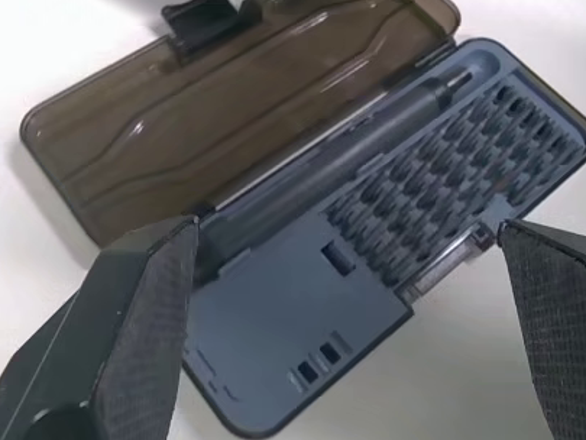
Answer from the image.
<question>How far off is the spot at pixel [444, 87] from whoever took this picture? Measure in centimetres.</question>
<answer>It's about 25.9 cm away.</answer>
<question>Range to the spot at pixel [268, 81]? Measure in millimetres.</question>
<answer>Estimated at 268 mm.</answer>
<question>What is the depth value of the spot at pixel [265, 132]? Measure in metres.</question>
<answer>Roughly 0.258 m.</answer>
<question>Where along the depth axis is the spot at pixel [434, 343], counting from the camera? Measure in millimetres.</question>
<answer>Roughly 231 mm.</answer>
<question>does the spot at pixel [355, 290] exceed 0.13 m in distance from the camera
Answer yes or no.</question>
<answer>yes</answer>
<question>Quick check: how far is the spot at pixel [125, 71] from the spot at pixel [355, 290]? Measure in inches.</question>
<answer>5.8 in</answer>
